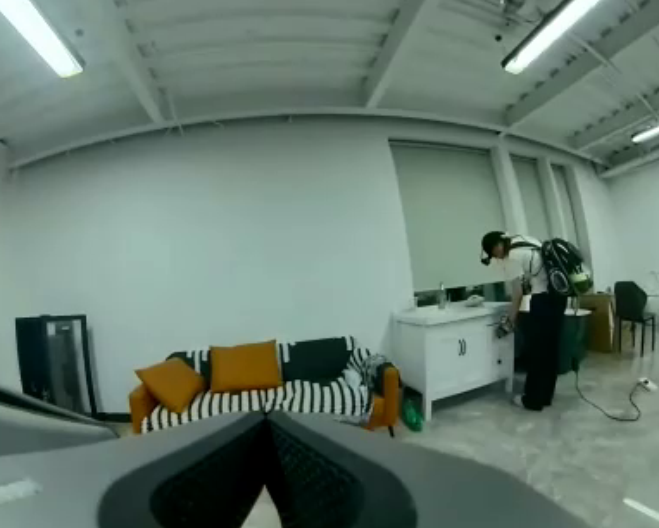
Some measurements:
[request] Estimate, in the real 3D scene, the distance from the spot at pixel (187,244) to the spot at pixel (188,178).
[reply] 0.6 m
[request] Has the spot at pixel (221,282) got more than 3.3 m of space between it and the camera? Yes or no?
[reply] No
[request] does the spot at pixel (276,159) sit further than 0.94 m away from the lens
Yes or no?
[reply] Yes
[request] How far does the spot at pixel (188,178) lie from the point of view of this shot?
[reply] 2.0 m
